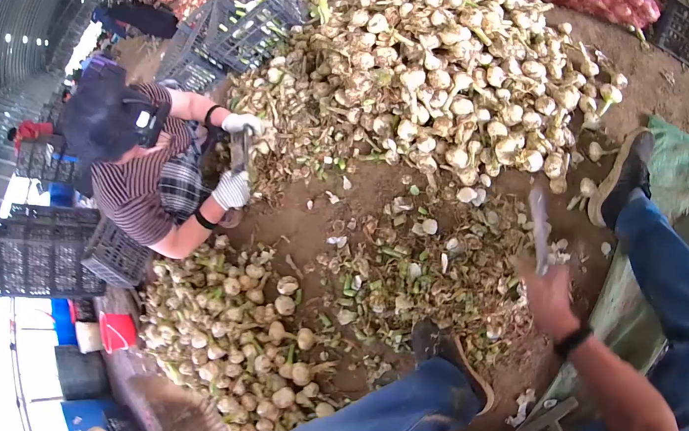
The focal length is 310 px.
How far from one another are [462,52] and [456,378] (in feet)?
2.111

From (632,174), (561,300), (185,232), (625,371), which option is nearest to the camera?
(625,371)

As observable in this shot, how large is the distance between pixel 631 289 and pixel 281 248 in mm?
938

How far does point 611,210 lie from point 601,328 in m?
0.260

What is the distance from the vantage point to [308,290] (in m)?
0.813

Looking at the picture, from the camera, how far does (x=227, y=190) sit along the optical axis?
2.597 ft

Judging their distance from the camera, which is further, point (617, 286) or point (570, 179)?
point (570, 179)

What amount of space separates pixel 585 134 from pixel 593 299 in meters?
0.388

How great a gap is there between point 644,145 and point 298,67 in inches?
39.24

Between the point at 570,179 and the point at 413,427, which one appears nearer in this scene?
the point at 413,427

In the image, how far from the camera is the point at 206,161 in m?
1.193

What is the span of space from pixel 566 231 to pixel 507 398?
0.407 metres

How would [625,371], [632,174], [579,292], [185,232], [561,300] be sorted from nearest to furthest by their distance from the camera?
[625,371] < [561,300] < [632,174] < [579,292] < [185,232]

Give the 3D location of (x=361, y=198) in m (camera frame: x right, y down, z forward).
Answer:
(0.042, -0.043, 0.789)

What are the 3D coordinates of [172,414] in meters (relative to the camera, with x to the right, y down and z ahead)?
(-0.180, 0.188, 0.221)

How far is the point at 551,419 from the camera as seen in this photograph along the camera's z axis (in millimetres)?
441

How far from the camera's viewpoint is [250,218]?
0.981m

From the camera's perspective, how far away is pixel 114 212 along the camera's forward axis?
2.033 feet

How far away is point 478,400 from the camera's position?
477 millimetres

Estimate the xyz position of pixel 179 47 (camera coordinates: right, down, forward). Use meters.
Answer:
(-0.849, -0.853, 1.204)

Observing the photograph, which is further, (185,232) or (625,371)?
(185,232)

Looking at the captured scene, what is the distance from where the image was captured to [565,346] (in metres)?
0.316

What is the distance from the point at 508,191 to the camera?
631 millimetres
